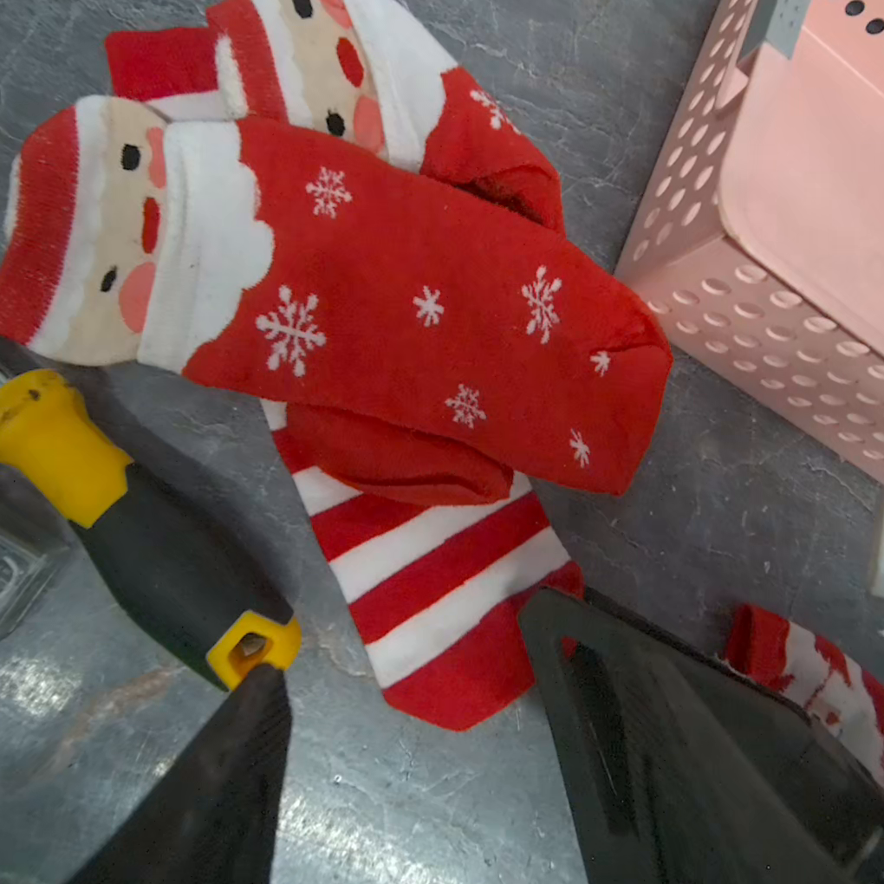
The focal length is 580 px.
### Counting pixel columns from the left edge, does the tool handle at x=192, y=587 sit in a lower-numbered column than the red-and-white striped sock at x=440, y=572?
Yes

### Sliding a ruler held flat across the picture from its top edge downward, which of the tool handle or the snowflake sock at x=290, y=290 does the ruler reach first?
The snowflake sock

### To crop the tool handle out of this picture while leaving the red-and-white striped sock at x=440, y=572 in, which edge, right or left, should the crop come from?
Left

